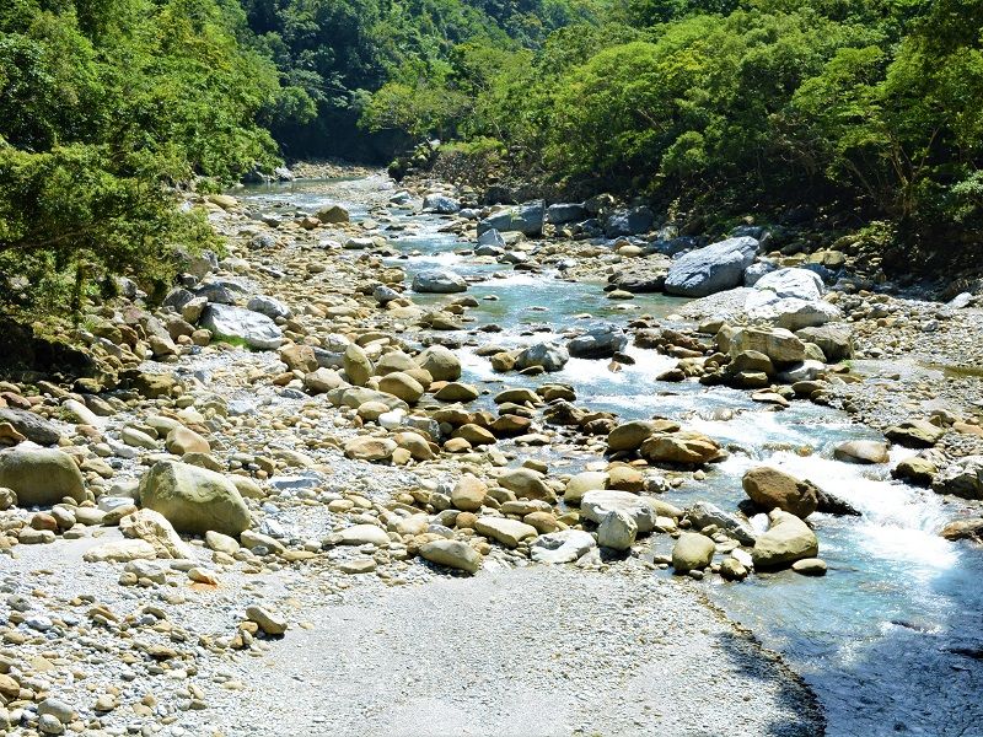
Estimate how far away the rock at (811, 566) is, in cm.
1088.3
